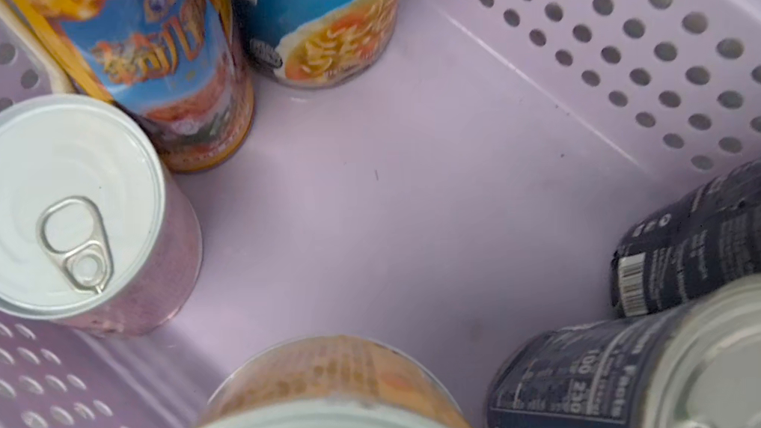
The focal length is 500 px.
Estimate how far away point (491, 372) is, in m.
0.223
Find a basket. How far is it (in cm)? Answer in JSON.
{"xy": [422, 204], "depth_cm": 23.6}
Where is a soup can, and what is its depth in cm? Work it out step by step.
Pixel: (68, 217)
Endpoints: (53, 320), (99, 101)
Size in the image = sqrt((99 - 53)^2 + (320 - 101)^2) = 224 px
Actual size: about 7.2 cm
Distance from the camera = focal length * actual size / size in the image = 500 * 7.2 / 224 = 16.1 cm
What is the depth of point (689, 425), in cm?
11.6
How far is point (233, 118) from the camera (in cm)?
21.4
